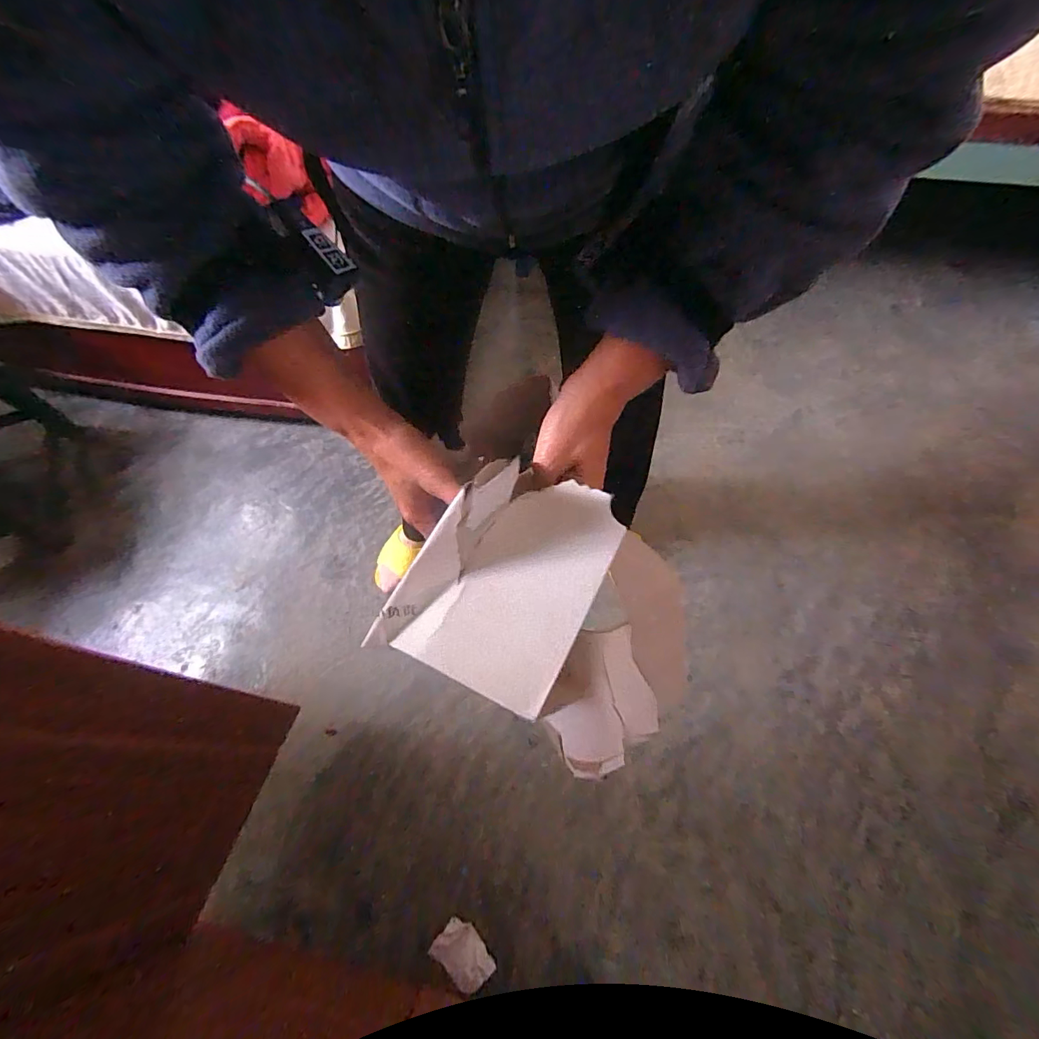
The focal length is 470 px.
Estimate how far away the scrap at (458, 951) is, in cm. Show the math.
Edges: (443, 929), (486, 982)
True span ≈ 10.6 cm
Span in the image = √((486 - 443)² + (982 - 929)²) = 68 px
Depth = focal length · true span / span in the image = 470 · 10.6 / 68 = 73.3 cm
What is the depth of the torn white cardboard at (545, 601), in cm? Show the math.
Edges: (428, 537), (682, 695)
True span ≈ 20.1 cm
Span in the image = √((682 - 428)² + (695 - 537)²) = 299 px
Depth = focal length · true span / span in the image = 470 · 20.1 / 299 = 31.6 cm
